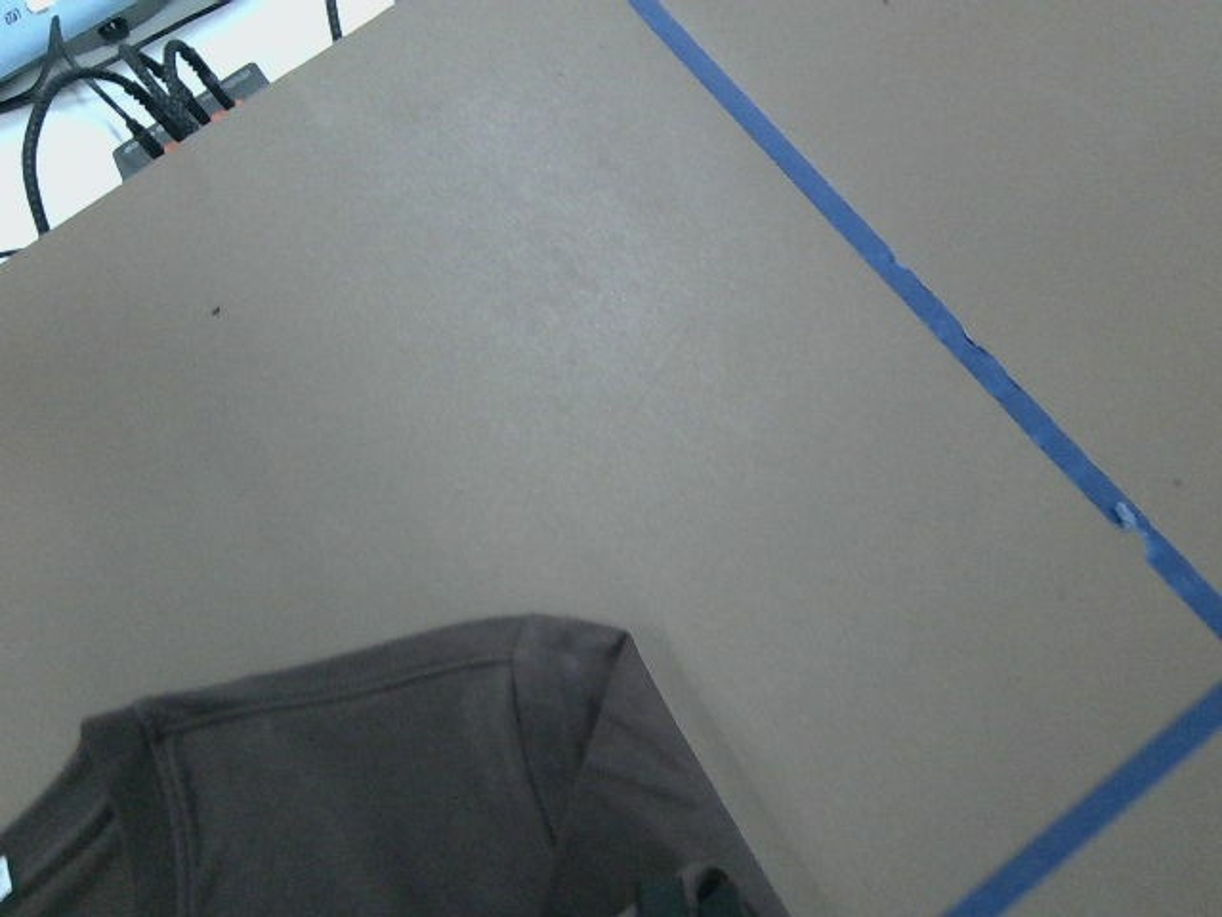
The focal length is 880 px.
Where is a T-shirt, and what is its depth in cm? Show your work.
Pixel: (503, 768)
Edges: (67, 767), (699, 767)
Size in pixels = 699 − 67 = 632 px
True size ≈ 21.7 cm
Distance = focal length × true size ÷ size in pixels = 880 × 21.7 ÷ 632 = 30.2 cm
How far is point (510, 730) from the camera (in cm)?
29.0
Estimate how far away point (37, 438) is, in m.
0.34
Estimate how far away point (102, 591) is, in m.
0.32
